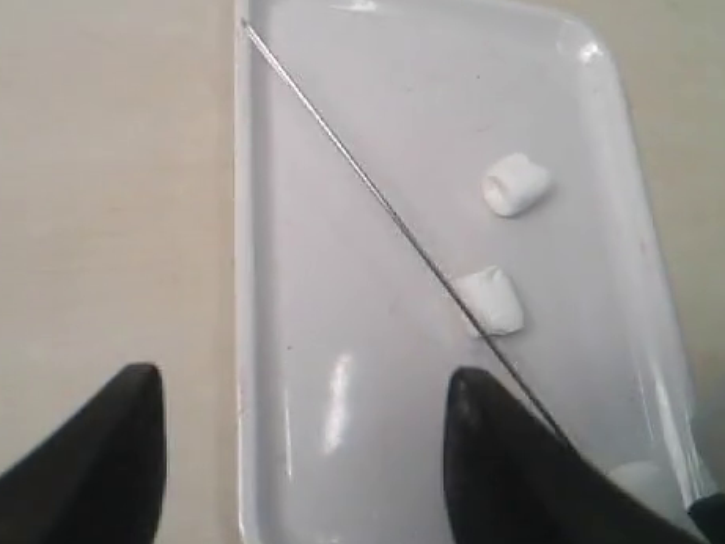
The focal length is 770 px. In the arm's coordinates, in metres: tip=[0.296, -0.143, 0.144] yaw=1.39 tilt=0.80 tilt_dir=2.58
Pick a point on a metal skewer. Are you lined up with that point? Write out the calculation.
Metal skewer: pixel (351, 162)
Going straight down, the gripper lands at: (135, 469)
Offset right in the picture ≈ 0.081 m
Offset up in the picture ≈ 0.125 m
Picture right, in the arm's axes = (cos(yaw), sin(yaw)) = (cos(1.39), sin(1.39)) = (0.180, 0.984)
Picture up, in the arm's axes = (-sin(yaw), cos(yaw)) = (-0.984, 0.180)
Move = offset right × picture right + offset up × picture up = 0.081 × (0.180, 0.984) + 0.125 × (-0.984, 0.180) = (-0.108, 0.102) m
Goal = tip + move = (0.296, -0.143) + (-0.108, 0.102) = (0.188, -0.041) m
Distance to move = √((-0.108)² + 0.102²) = 0.149 m
Lined up (within 0.02 m)? 0.149 ≥ 0.02, so no
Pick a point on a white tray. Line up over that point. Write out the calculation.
White tray: pixel (327, 233)
Going straight down, the gripper lands at: (135, 469)
Offset right in the picture ≈ 0.070 m
Offset up in the picture ≈ 0.091 m
Picture right, in the arm's axes = (cos(yaw), sin(yaw)) = (cos(1.39), sin(1.39)) = (0.180, 0.984)
Picture up, in the arm's axes = (-sin(yaw), cos(yaw)) = (-0.984, 0.180)
Move = offset right × picture right + offset up × picture up = 0.070 × (0.180, 0.984) + 0.091 × (-0.984, 0.180) = (-0.077, 0.085) m
Goal = tip + move = (0.296, -0.143) + (-0.077, 0.085) = (0.219, -0.058) m
Distance to move = √((-0.077)² + 0.085²) = 0.115 m
Lined up before moving (within 0.02 m)? 0.115 ≥ 0.02, so no
